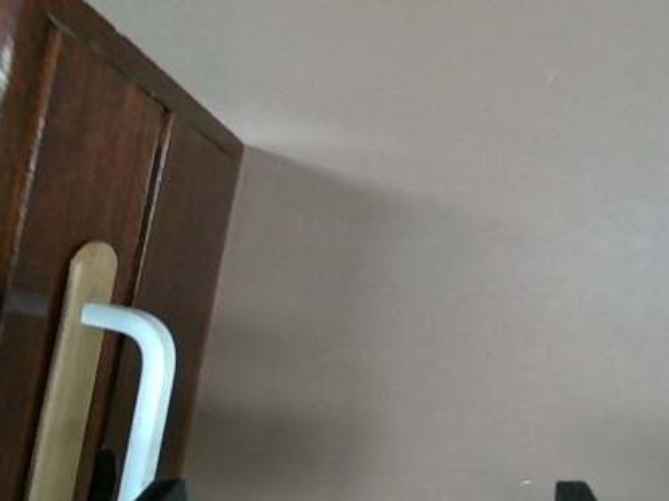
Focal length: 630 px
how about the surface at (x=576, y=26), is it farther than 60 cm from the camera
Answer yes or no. No
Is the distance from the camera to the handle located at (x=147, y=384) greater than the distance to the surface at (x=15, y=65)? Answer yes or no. Yes
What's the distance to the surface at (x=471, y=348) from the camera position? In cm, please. 35.2 cm
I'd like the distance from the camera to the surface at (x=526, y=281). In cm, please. 35.0 cm
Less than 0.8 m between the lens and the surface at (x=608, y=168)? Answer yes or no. Yes
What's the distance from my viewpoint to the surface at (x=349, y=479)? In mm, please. 355 mm
